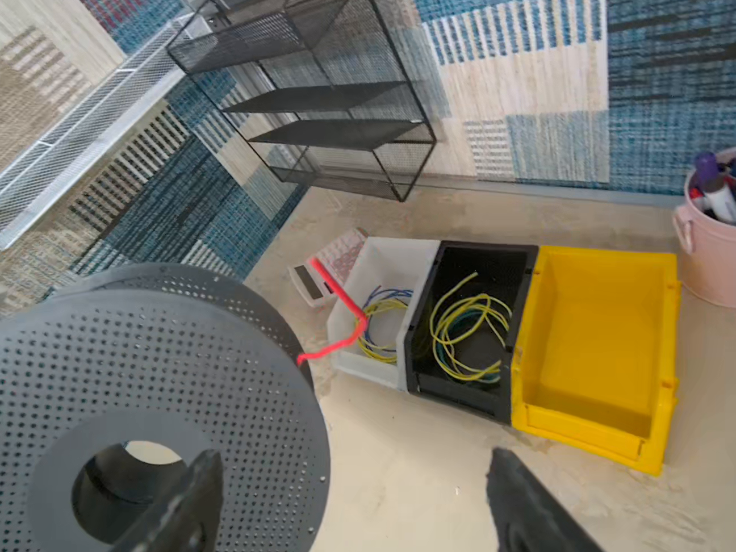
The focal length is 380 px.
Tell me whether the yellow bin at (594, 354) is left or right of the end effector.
right

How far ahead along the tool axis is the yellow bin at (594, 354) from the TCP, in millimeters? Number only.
261

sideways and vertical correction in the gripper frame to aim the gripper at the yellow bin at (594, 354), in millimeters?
right: 261 / down: 185

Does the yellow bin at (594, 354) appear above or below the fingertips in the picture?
above

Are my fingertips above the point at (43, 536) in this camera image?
yes

